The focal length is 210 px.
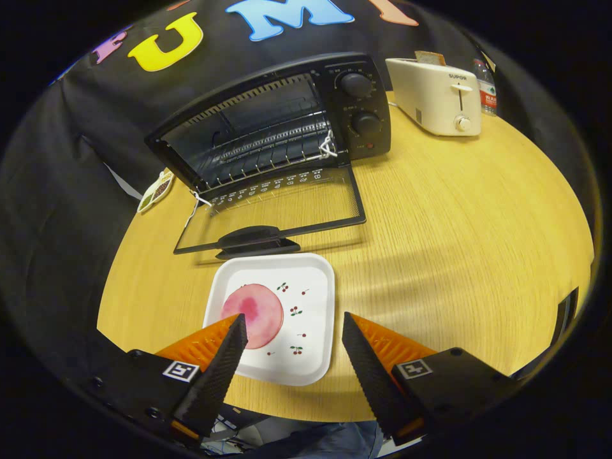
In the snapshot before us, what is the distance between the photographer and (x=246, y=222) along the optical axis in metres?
0.284

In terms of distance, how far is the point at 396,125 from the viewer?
12.30 inches

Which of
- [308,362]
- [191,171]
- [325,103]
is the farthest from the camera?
[191,171]

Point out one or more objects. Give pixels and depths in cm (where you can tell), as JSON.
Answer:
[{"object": "toaster oven", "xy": [272, 127]}, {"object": "white plate", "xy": [317, 287], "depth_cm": 19.2}, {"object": "pink food", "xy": [253, 313], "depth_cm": 18.9}, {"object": "round wooden table", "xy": [457, 210], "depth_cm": 18.9}]

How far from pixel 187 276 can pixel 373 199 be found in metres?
0.282

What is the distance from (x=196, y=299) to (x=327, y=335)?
0.178 meters

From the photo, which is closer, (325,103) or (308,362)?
(308,362)

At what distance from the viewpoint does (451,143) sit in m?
0.247

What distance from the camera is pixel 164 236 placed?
0.337 metres

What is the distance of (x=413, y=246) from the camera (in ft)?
0.618

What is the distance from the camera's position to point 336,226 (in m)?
0.185

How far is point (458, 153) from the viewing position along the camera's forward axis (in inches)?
9.03

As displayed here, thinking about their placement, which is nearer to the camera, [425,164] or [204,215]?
[425,164]

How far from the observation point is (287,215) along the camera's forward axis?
0.266 m

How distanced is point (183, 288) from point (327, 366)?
0.747 feet

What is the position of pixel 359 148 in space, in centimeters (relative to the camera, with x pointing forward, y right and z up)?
(25.9, 7.6, 13.0)

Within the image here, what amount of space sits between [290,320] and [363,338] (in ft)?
0.314

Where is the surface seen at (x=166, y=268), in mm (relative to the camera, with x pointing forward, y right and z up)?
(284, -237, -76)
